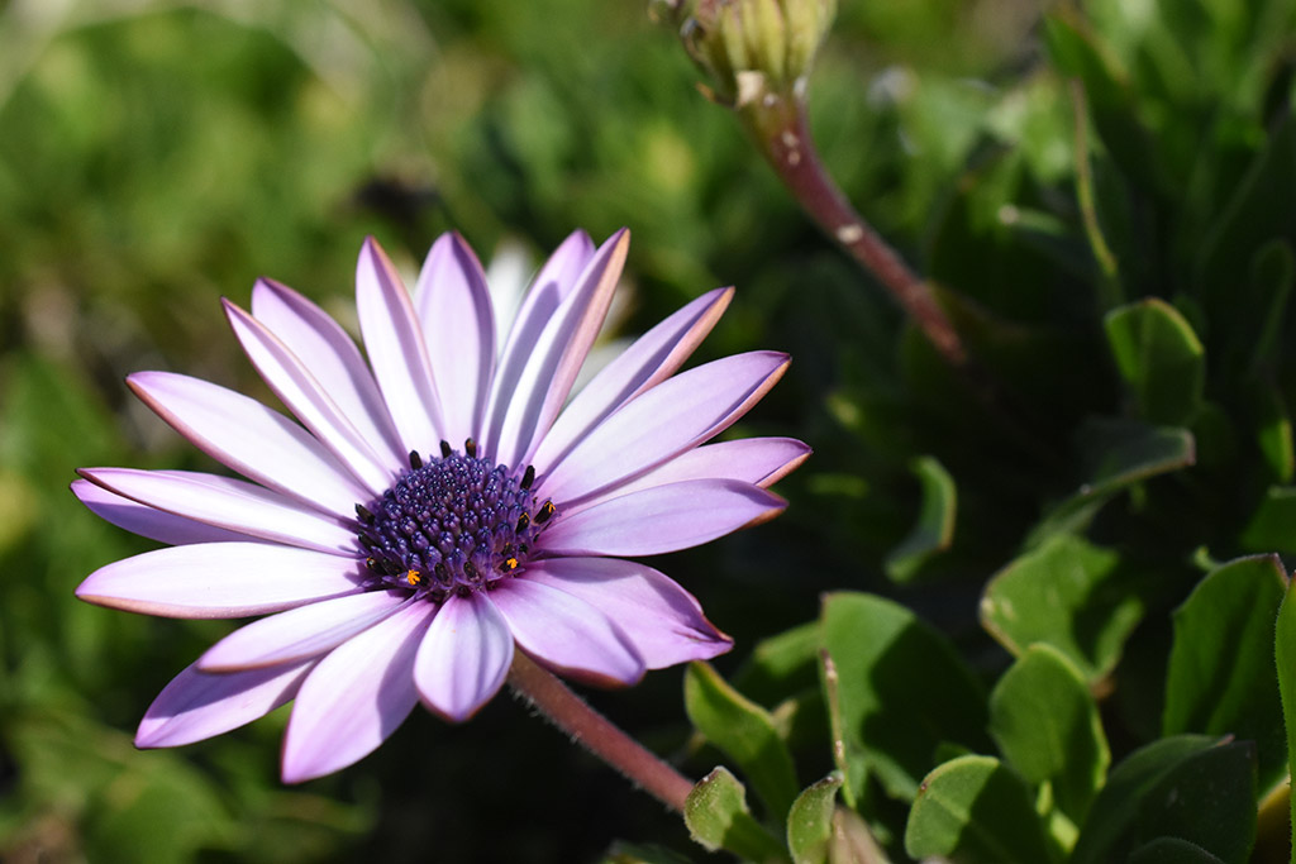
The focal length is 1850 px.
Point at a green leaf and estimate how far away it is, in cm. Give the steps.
Position in the image: (1232, 662)
Opposite edges: (1229, 563), (1262, 787)
Size in the image = √((1262 − 1229)² + (787 − 563)²) = 226 px
True size ≈ 1.8 cm
Distance = focal length × true size ÷ size in the image = 1850 × 1.8 ÷ 226 = 14.7 cm
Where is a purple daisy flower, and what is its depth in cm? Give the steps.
Position in the image: (436, 500)
Opposite edges: (84, 598), (784, 371)
Size in the image = √((784 − 84)² + (598 − 371)²) = 736 px
True size ≈ 5.6 cm
Distance = focal length × true size ÷ size in the image = 1850 × 5.6 ÷ 736 = 14.1 cm
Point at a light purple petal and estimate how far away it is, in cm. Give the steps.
Position in the image: (219, 580)
Opposite edges: (76, 590), (357, 574)
Size in the image = √((357 − 76)² + (590 − 574)²) = 281 px
True size ≈ 2.0 cm
Distance = focal length × true size ÷ size in the image = 1850 × 2.0 ÷ 281 = 13.2 cm
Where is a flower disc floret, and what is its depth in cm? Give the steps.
Position in the image: (451, 525)
Opposite edges: (366, 548), (549, 501)
Size in the image = √((549 − 366)² + (548 − 501)²) = 189 px
True size ≈ 1.5 cm
Distance = focal length × true size ÷ size in the image = 1850 × 1.5 ÷ 189 = 14.7 cm
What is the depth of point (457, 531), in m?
0.144
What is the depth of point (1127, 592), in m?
0.165
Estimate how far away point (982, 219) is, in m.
0.182
